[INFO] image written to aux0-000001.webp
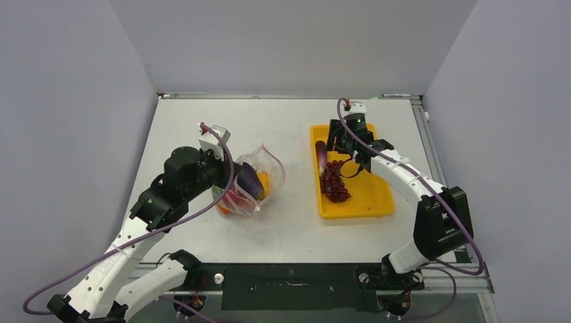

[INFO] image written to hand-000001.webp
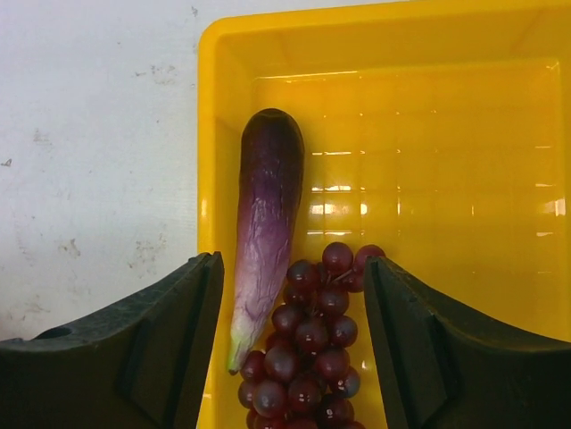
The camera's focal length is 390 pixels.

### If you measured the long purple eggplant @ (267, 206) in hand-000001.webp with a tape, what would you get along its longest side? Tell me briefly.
14.3 cm, roughly.

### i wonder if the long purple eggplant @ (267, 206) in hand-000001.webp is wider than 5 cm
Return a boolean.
false

